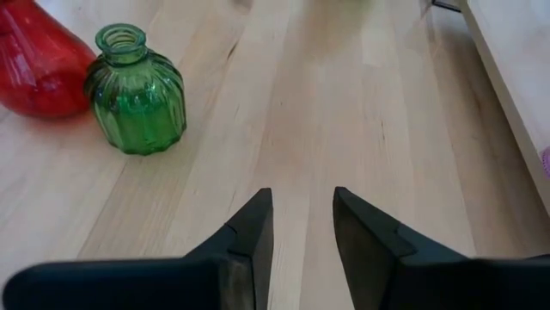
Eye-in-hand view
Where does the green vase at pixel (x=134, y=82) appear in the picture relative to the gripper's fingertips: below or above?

Above

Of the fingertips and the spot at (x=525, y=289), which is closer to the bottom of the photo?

The spot at (x=525, y=289)

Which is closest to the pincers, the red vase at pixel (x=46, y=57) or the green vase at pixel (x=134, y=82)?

The green vase

